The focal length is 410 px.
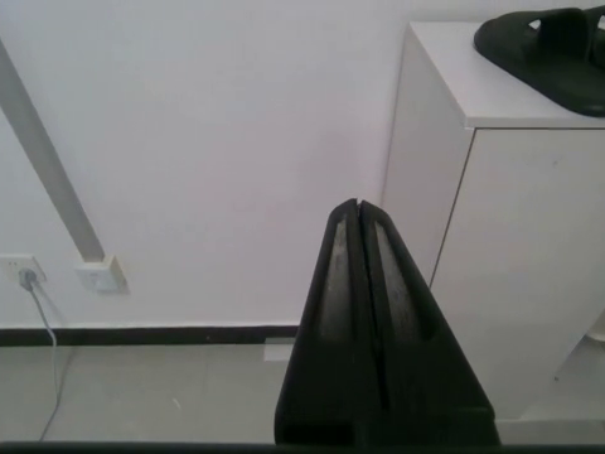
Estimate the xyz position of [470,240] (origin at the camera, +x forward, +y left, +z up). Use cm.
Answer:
(45.2, -19.1, -1.5)

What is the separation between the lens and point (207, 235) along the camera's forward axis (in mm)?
853

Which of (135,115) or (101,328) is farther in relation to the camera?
(101,328)

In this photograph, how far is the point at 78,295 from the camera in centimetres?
97.5

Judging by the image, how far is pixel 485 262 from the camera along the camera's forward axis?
0.479m

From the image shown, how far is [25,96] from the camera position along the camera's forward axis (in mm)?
661

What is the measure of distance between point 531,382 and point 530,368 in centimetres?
5.7

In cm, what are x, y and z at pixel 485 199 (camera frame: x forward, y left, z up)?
(41.4, -19.1, 2.8)

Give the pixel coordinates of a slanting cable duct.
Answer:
[32,126]

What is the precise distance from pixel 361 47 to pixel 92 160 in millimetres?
501

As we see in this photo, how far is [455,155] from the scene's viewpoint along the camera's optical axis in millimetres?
393

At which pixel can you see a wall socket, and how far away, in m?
(17, 267), 0.907 m

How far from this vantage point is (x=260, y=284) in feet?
3.133

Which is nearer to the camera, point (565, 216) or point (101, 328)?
point (565, 216)

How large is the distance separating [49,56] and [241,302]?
61.8 centimetres

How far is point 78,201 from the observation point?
0.793 meters

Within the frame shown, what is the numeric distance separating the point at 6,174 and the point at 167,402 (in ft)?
1.988

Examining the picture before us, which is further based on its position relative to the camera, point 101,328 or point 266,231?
point 101,328

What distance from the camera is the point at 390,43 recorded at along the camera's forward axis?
0.612 m
